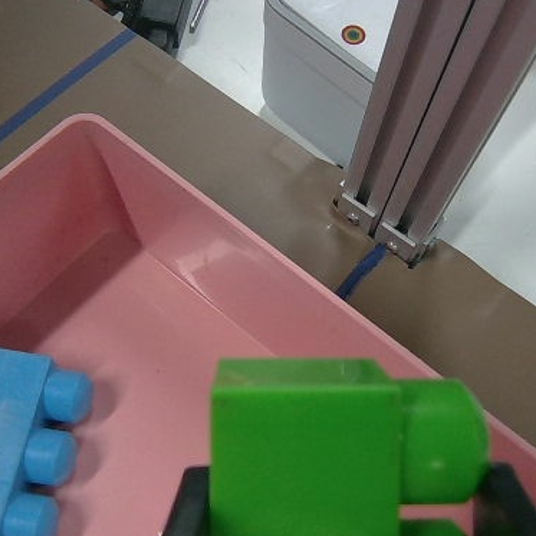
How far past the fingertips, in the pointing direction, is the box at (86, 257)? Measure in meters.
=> Around 0.247 meters.
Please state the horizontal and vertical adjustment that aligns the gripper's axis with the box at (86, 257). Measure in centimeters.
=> 14.0 centimeters to the left and 3.6 centimeters up.
